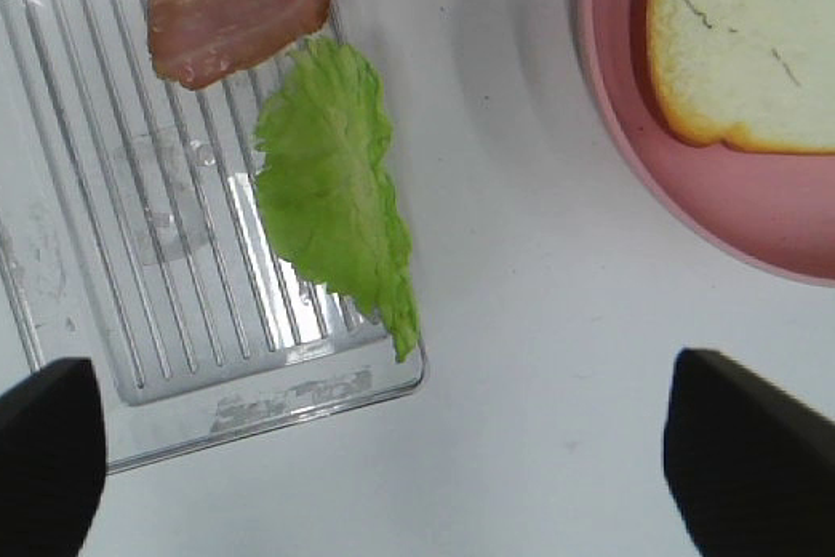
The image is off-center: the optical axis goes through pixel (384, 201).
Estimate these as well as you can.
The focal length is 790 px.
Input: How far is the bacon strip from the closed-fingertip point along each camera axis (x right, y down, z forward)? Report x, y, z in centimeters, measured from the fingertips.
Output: (-5.8, -10.7, 18.4)
